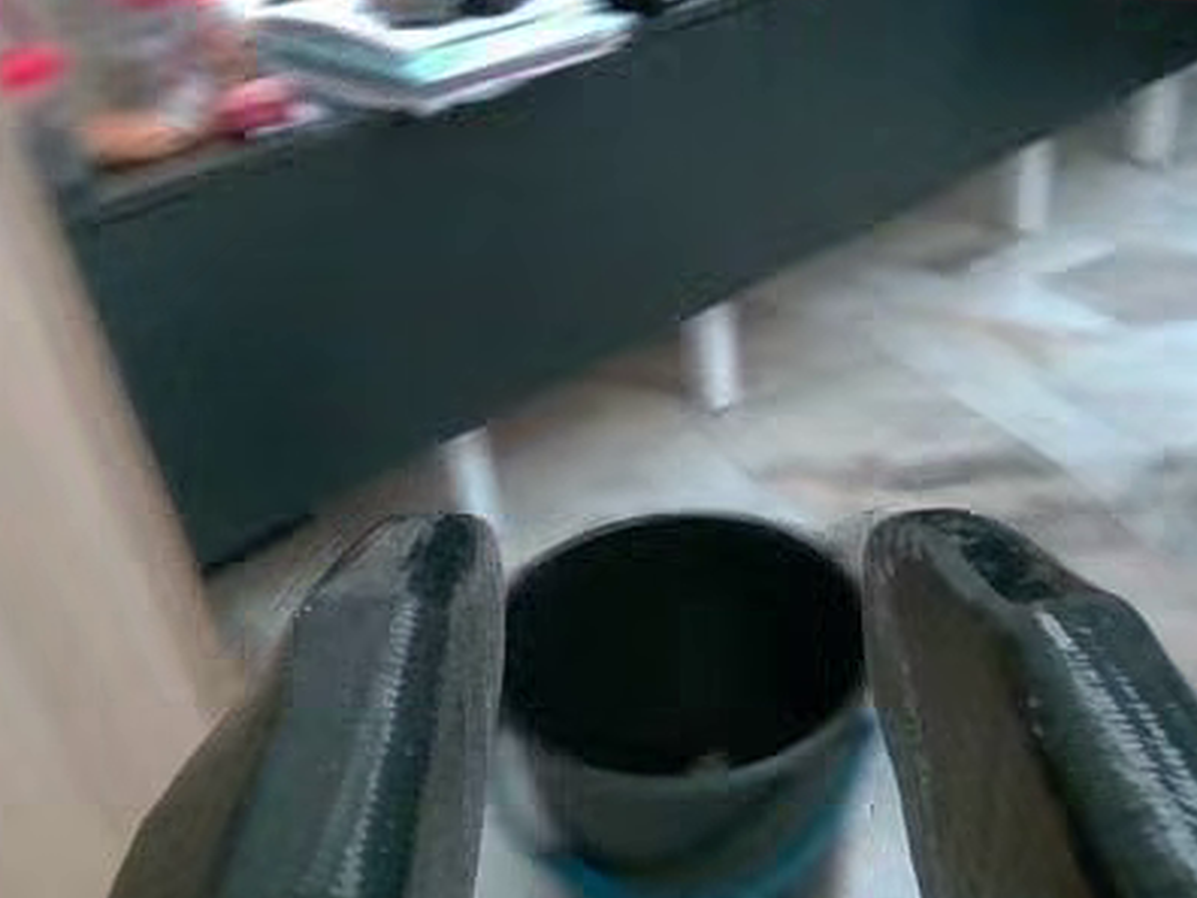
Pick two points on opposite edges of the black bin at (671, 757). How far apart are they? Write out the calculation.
Actual size ≈ 22.2 cm
Opposite edges: (530, 768), (862, 743)
Size in the image = √((862 - 530)² + (768 - 743)²) = 333 px
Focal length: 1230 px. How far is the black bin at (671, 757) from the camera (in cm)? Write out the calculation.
Depth = focal length · actual size / size in the image = 1230 · 22.2 / 333 = 82.0 cm
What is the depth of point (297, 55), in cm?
113.7
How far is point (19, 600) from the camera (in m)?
0.831
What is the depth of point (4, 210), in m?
0.735
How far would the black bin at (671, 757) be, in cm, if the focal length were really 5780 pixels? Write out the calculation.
Depth = focal length · actual size / size in the image = 5780 · 22.2 / 333 = 385.3 cm
